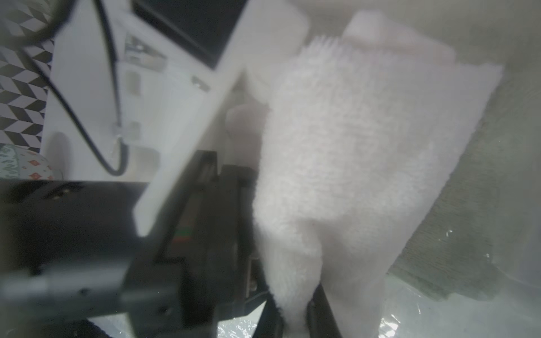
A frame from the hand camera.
Need the farther of the spot at pixel 58,62 and the spot at pixel 299,103 from the camera.
The spot at pixel 58,62 lies farther out.
What's the camera depth reading for the spot at pixel 316,209, in mm?
I'd say 61 mm.
Tell me the distance from the camera to the spot at pixel 55,280. Give it in mm.
I'd say 64 mm.
In this image, is the spot at pixel 426,176 over 100 mm away from the camera?
no
